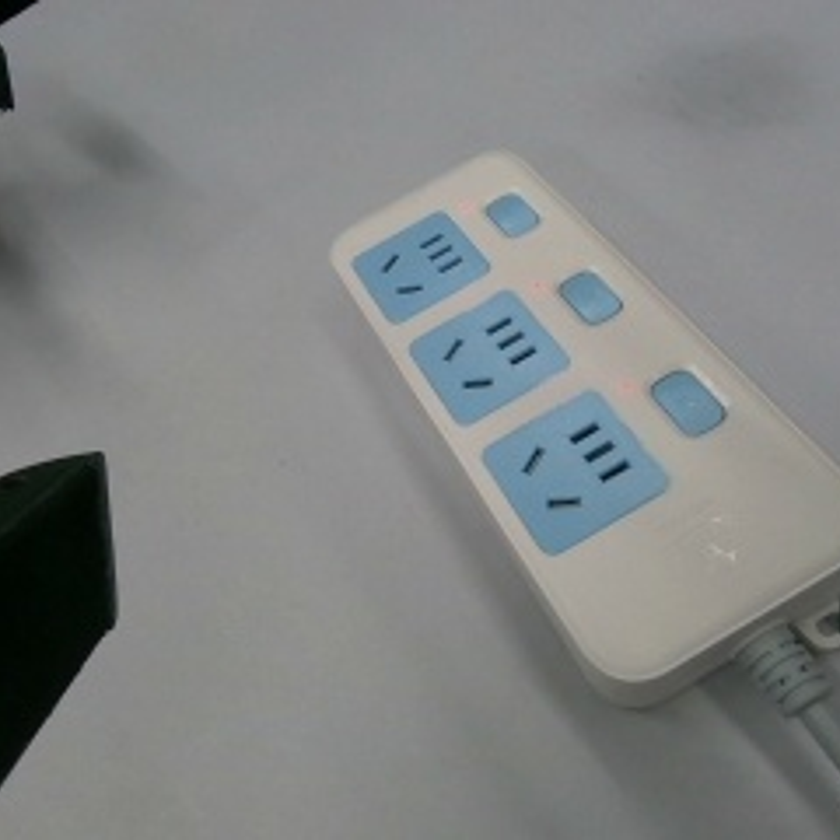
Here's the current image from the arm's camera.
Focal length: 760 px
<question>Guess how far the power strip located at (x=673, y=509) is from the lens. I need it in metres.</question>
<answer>0.171 m</answer>
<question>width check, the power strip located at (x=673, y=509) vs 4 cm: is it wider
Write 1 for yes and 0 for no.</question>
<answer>1</answer>
